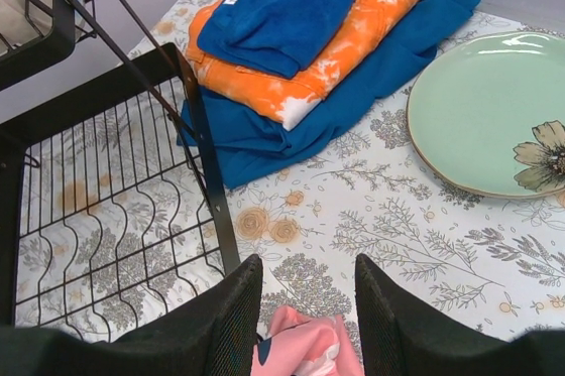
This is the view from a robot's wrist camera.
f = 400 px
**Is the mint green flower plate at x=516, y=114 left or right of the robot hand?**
Right

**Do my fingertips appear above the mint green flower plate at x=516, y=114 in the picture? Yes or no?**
No

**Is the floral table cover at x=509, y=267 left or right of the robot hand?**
Right

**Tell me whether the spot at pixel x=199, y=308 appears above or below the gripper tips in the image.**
Below

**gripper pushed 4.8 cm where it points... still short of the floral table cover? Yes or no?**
Yes

